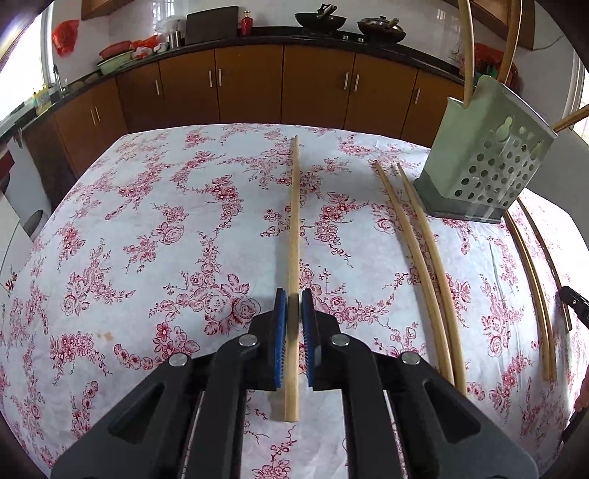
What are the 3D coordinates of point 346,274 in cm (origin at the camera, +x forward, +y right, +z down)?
(14.2, 3.4, 2.2)

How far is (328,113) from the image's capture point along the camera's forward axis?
115.4 centimetres

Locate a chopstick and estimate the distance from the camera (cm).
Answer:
(293, 206), 17.5 cm

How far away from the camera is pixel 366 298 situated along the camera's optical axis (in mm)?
132

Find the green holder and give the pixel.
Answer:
(486, 158)

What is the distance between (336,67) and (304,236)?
120.5 cm

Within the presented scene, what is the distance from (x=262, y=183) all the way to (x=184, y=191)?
72 millimetres

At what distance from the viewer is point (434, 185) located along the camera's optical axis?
0.18 metres

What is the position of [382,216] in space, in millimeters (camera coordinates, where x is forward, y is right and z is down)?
(179, 74, -20)

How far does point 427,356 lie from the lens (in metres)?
0.11

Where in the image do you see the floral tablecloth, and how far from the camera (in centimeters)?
[147,221], 16.0 centimeters

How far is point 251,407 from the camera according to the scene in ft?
0.29

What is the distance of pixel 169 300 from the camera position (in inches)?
4.79

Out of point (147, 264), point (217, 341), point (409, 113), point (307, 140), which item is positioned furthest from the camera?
point (409, 113)

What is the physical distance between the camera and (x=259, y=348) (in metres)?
0.08

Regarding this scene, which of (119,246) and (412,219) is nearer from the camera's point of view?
(119,246)

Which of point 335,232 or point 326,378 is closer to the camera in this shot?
point 326,378

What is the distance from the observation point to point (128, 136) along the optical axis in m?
0.28

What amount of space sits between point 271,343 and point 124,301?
109mm

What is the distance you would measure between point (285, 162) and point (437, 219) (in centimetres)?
15.9
